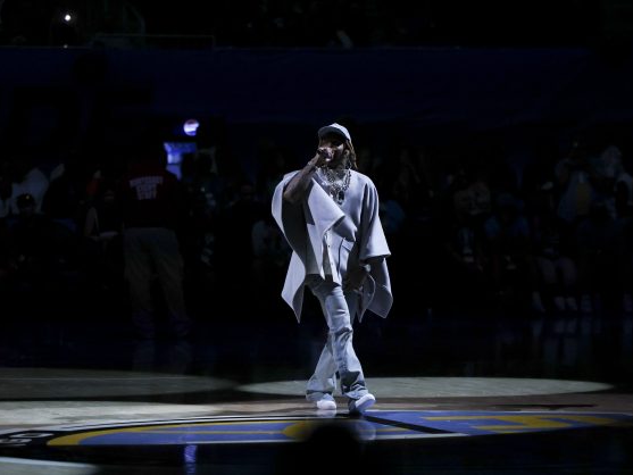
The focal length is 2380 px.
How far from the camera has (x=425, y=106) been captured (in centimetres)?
3354

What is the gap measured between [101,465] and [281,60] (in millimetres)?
23451

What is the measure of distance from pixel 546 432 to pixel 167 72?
20952 millimetres

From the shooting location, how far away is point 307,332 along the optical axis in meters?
27.3

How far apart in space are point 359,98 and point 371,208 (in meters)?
18.6

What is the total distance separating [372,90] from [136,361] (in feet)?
41.5

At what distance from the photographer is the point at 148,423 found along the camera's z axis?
1376cm

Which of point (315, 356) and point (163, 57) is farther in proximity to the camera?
point (163, 57)

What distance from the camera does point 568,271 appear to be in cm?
3252

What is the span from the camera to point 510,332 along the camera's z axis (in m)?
27.3

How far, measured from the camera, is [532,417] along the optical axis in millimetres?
14207

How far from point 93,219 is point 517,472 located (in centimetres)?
2095

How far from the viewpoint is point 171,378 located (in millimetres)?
19047

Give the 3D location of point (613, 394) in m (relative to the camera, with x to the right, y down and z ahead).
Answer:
(2.11, 1.12, 16.89)

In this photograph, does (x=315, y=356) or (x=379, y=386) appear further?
(x=315, y=356)

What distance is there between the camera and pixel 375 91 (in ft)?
110

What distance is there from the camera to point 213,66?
3360 cm

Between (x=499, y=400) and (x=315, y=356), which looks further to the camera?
(x=315, y=356)

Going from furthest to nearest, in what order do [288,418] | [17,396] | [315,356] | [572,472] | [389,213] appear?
[389,213] > [315,356] > [17,396] > [288,418] > [572,472]

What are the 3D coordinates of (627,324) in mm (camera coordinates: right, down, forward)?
(3801, 1061, 29052)

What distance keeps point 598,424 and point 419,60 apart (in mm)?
20667

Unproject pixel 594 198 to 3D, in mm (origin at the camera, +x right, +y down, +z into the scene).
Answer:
(3873, -545, 33104)

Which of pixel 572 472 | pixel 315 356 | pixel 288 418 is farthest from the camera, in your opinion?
pixel 315 356
